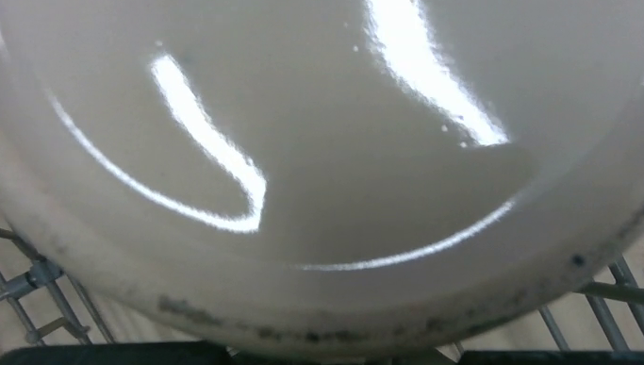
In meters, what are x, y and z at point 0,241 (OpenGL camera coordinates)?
(-0.192, -0.036, -0.255)

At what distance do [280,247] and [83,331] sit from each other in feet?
0.840

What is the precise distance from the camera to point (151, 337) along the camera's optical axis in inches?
10.01

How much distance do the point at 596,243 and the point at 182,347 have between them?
0.148 ft

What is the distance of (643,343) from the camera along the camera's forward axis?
300mm

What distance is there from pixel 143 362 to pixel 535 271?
4.0 centimetres

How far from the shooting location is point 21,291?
0.248 meters

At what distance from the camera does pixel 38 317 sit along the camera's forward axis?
25.1cm

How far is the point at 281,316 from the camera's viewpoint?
4.5 cm

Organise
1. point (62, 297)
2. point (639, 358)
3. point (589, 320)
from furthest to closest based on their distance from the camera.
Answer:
point (589, 320)
point (62, 297)
point (639, 358)

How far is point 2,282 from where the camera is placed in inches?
9.87

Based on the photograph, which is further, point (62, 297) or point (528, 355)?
point (62, 297)

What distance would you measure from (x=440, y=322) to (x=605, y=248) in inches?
0.85

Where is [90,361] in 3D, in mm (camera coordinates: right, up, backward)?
(-19, -14, -33)

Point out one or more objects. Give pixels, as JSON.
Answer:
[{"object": "mug", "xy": [339, 129]}]

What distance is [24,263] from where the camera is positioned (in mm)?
254

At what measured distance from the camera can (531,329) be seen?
29.1cm

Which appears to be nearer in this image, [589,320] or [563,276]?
[563,276]
